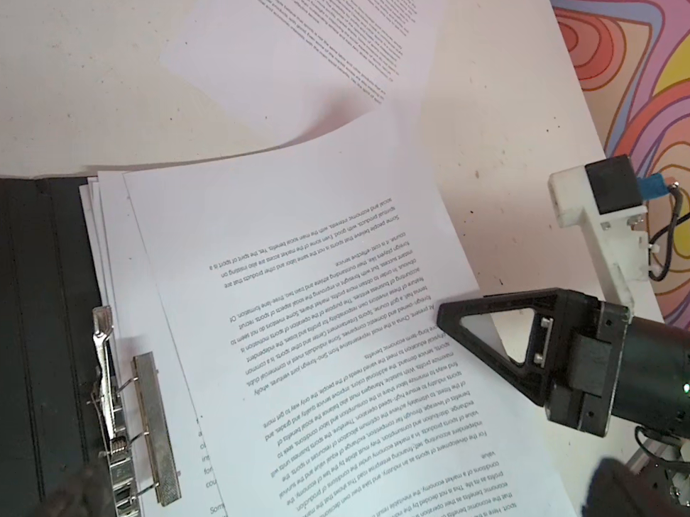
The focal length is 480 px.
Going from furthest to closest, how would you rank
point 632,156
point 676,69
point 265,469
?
point 632,156 → point 676,69 → point 265,469

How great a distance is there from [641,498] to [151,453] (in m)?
0.224

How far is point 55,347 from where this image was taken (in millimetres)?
243

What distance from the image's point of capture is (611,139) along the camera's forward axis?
2.393ft

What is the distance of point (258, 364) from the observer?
30.4 centimetres

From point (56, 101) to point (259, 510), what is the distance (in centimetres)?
24.9

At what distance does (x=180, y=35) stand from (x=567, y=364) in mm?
319

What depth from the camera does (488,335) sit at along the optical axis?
0.324 metres

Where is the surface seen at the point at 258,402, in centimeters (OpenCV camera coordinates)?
(-5.3, 8.1, 29.9)

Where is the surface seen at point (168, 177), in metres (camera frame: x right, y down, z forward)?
(-0.110, -0.048, 0.295)

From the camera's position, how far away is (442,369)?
36.9cm

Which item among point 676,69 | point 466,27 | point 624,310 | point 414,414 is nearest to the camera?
point 624,310

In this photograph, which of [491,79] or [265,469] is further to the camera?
[491,79]

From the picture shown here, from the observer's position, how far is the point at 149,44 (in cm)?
30.8

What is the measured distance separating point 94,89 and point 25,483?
0.200 m

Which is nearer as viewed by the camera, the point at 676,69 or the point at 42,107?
the point at 42,107

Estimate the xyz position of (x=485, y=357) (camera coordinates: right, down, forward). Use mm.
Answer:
(92, 59, 316)

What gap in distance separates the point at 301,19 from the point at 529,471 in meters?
0.374

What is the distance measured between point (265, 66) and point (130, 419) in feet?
0.809

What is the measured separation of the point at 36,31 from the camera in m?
0.269

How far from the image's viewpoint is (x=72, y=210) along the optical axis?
10.22 inches

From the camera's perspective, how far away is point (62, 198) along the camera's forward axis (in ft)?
0.846

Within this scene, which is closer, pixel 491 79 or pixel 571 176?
pixel 571 176
